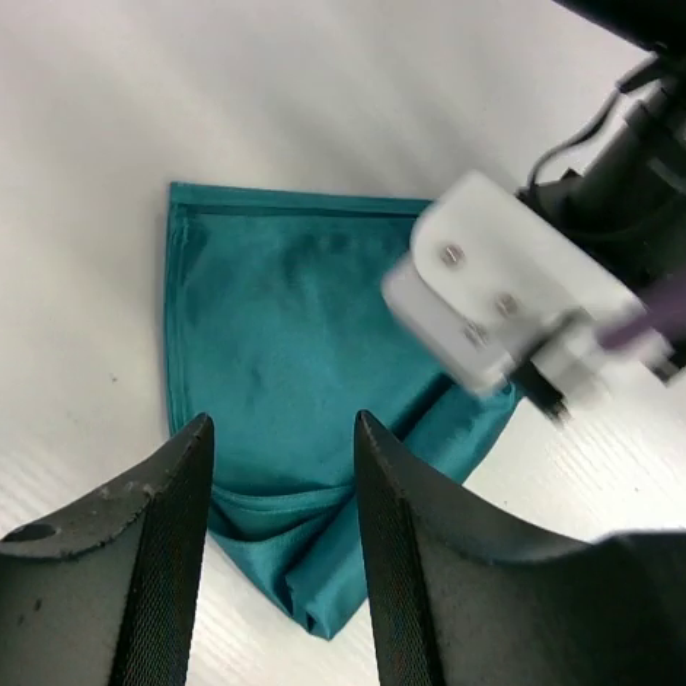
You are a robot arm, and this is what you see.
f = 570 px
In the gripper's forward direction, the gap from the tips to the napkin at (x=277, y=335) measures 10.0 cm.
